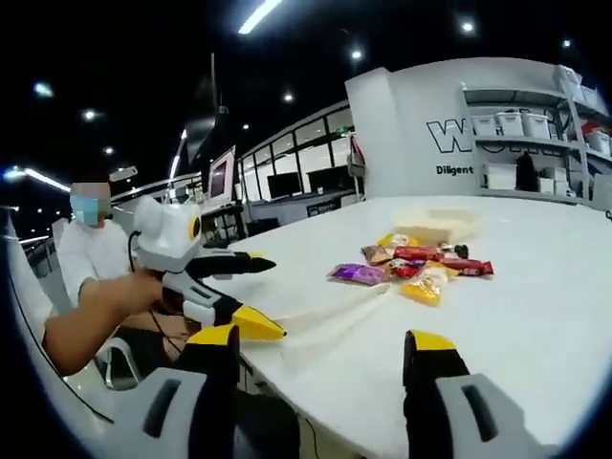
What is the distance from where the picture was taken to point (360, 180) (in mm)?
2773

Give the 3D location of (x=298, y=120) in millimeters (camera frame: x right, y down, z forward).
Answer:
(-403, -2631, 3879)

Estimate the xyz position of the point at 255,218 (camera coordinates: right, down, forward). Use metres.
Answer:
(-0.965, -0.346, 3.072)

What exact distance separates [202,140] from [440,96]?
2.838 meters

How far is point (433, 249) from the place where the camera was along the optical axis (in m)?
0.287

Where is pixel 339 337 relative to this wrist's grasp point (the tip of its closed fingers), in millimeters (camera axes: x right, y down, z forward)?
(10, 34, 44)

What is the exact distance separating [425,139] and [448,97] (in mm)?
763

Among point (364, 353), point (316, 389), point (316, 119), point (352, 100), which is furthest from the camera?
point (316, 119)

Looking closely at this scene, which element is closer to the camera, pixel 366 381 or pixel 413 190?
pixel 366 381

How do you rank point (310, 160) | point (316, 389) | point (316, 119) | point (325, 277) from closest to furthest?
point (316, 389) → point (325, 277) → point (316, 119) → point (310, 160)

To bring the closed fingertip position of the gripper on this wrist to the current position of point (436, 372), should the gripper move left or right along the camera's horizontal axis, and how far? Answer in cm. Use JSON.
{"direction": "right", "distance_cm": 3.7}

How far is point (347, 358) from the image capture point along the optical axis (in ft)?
0.475

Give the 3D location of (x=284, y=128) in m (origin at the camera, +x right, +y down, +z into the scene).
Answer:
(-0.771, -2.643, 4.208)

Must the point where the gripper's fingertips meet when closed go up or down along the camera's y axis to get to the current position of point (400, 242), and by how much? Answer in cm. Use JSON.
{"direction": "up", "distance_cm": 5.2}

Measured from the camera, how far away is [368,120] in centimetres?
241.8

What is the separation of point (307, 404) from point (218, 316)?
0.350ft

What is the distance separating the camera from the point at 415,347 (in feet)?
0.267

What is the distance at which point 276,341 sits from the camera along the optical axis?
176mm

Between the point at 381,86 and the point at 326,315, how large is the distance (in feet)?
10.015

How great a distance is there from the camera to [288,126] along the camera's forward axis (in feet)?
13.489

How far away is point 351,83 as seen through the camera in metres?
2.359

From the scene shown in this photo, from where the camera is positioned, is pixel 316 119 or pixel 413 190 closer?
pixel 413 190

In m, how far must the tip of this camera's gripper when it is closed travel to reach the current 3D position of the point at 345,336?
0.057

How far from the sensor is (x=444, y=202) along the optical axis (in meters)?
0.753

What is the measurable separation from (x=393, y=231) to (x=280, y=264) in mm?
273

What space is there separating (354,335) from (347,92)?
330.4 cm

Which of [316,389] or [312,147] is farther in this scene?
[312,147]
